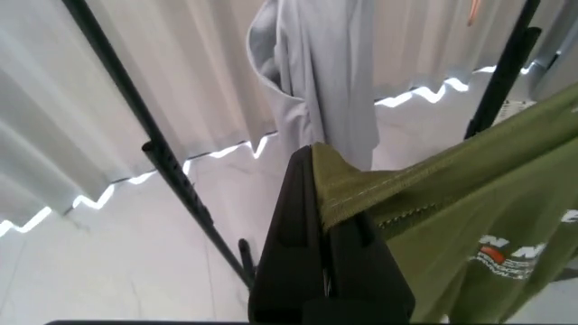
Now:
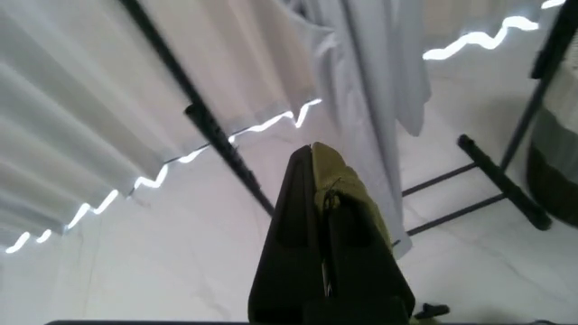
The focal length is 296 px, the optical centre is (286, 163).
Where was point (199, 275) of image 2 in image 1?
[136, 309]
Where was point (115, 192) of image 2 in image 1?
[47, 210]
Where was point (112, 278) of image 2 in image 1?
[30, 311]
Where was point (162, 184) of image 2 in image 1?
[104, 206]
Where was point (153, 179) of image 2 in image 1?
[95, 199]
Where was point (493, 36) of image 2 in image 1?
[435, 92]
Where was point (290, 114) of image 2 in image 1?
[249, 144]
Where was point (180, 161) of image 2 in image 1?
[129, 182]
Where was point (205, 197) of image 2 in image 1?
[152, 222]
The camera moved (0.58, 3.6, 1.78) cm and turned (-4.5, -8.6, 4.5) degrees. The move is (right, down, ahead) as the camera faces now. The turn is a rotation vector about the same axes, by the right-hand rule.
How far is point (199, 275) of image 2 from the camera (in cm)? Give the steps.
Same point in image 1: (136, 309)
Lens distortion: small
Corrected for the turn = (136, 309) rotated by (4.5, 8.6, -4.5) degrees = (202, 282)
Disparity in y = 282 - 275 = 7 px, too small to triangulate
Depth ~ 113.7 cm
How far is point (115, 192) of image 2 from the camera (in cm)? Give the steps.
Same point in image 1: (47, 210)
Lens distortion: small
Corrected for the turn = (47, 210) rotated by (4.5, 8.6, -4.5) degrees = (118, 198)
Disparity in y = 198 - 192 = 6 px, too small to triangulate
Depth ~ 148.7 cm
